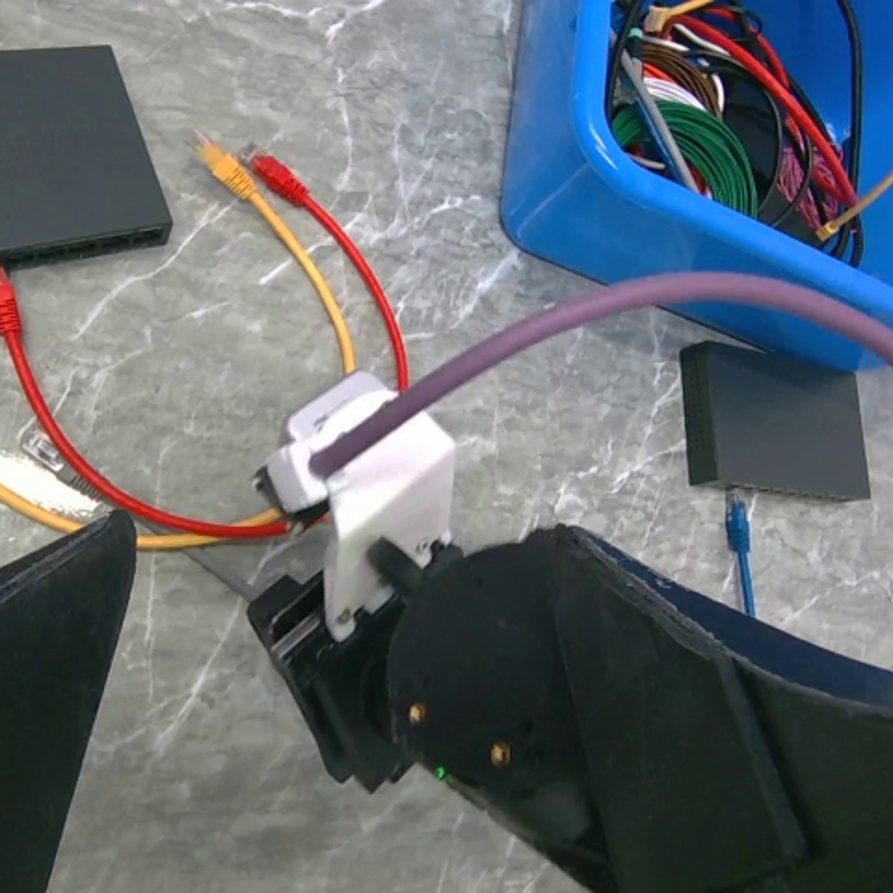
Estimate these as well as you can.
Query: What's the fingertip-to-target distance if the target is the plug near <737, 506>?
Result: It measures 44.7 cm.
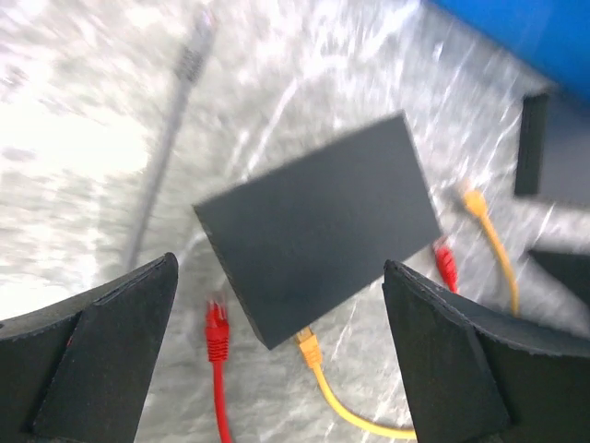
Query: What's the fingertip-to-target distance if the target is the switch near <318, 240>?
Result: It measures 8.5 cm.
